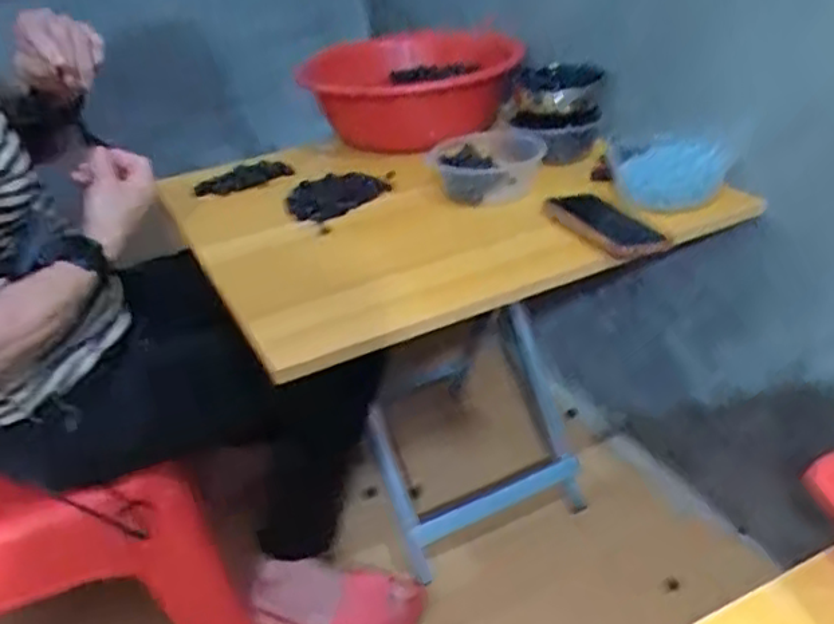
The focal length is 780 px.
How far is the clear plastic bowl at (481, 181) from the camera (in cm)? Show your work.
Endpoints: (432, 168), (546, 145)
Real span ≈ 15.7 cm
Span in the image = √((546 - 432)² + (168 - 145)²) = 116 px
Depth = focal length × real span / span in the image = 780 × 15.7 / 116 = 105.6 cm
